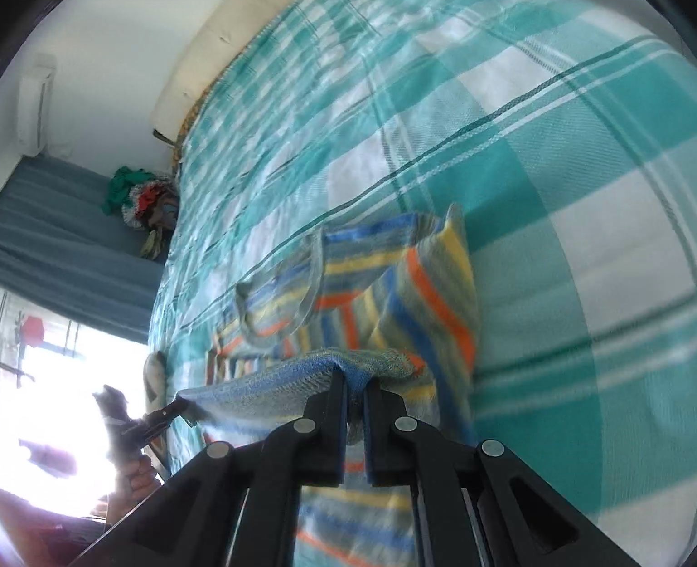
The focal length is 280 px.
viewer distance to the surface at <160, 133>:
136.5 centimetres
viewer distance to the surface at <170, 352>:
66.4 centimetres
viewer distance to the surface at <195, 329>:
51.8 centimetres
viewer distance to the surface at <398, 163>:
22.6 centimetres
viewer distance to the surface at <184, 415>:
30.4 centimetres
